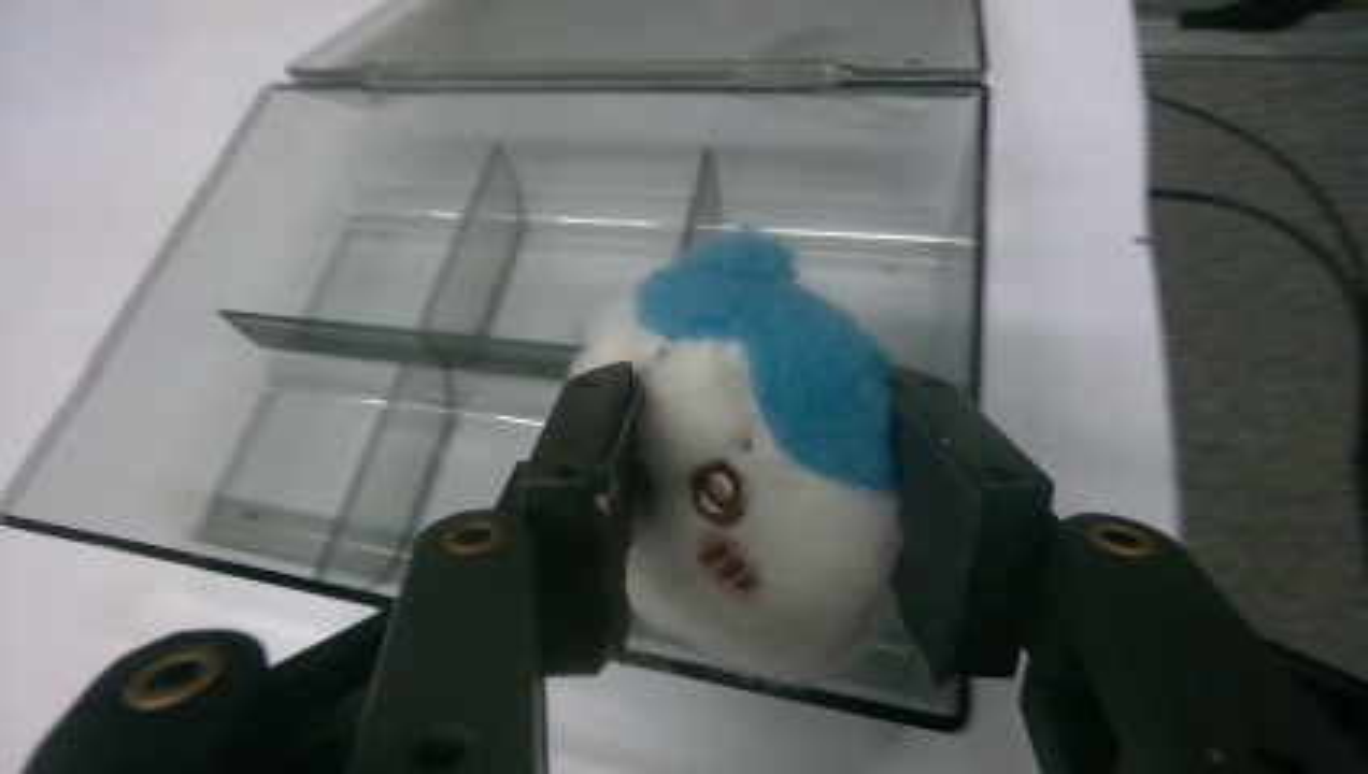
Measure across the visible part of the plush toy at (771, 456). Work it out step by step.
Real size ~ 3.3 cm
Endpoints: (646, 488), (890, 426)
Apparent size = sqrt((890 - 646)**2 + (488 - 426)**2) = 252 px
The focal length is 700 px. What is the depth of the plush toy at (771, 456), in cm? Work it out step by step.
Distance = focal length * real size / apparent size = 700 * 3.3 / 252 = 9.2 cm
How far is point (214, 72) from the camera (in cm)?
27.8
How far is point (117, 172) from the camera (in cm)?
25.9
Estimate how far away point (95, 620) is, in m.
0.18
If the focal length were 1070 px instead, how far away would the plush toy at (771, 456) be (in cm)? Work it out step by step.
Distance = focal length * real size / apparent size = 1070 * 3.3 / 252 = 14.0 cm
